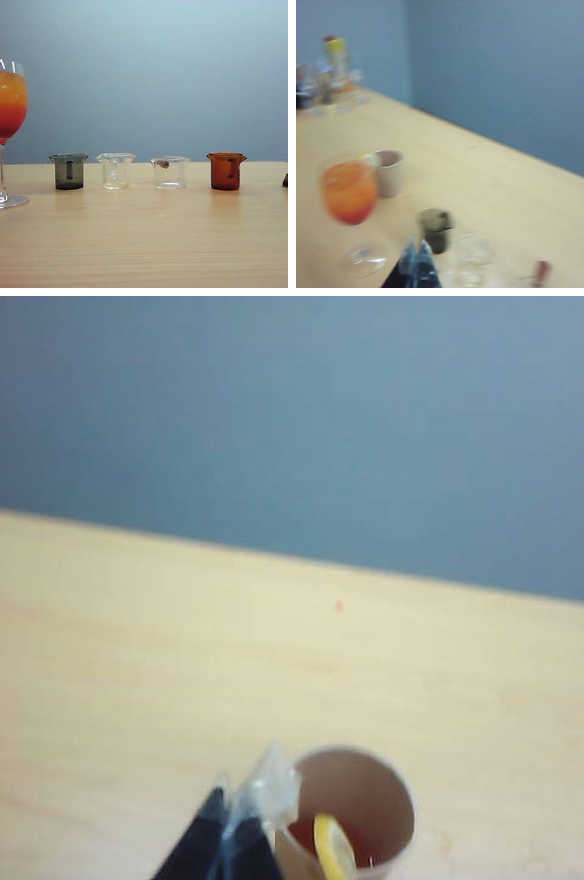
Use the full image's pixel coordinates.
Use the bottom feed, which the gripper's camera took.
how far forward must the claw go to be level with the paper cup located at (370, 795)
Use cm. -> Approximately 15.7 cm
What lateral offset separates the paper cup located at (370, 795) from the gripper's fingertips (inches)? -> 2.3 in to the right
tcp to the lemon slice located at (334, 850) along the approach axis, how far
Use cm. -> Approximately 9.2 cm
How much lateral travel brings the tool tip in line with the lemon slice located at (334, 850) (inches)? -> 1.2 in to the right
